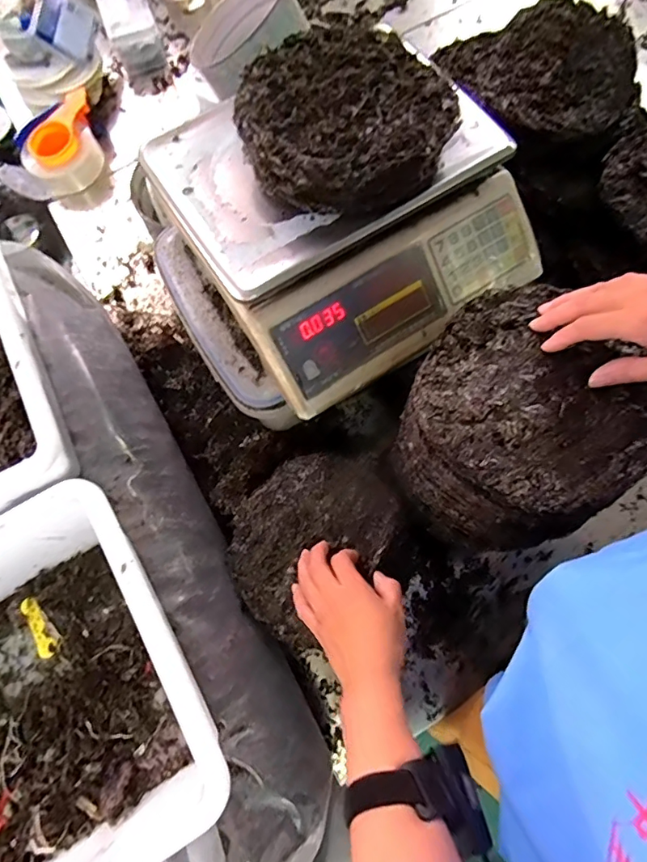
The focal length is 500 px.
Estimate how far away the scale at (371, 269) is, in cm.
53.4
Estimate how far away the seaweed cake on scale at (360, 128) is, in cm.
46.8
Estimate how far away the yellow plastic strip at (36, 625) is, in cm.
48.1
